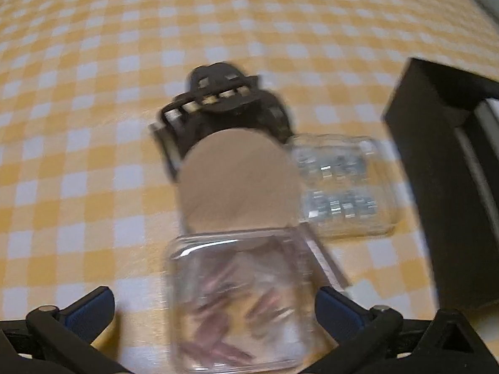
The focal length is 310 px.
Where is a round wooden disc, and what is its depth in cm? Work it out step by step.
Location: (238, 180)
Edges: (177, 183), (299, 174)
Size in the image = √((299 − 177)² + (183 − 174)²) = 122 px
Real size ≈ 6.6 cm
Depth = focal length × real size / size in the image = 310 × 6.6 / 122 = 16.8 cm
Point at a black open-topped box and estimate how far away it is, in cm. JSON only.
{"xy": [476, 201], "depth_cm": 12.8}
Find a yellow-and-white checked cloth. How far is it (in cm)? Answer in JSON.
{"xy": [25, 188], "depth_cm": 19.3}
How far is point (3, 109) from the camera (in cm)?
21.9
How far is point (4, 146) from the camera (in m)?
0.206
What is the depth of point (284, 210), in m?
0.166
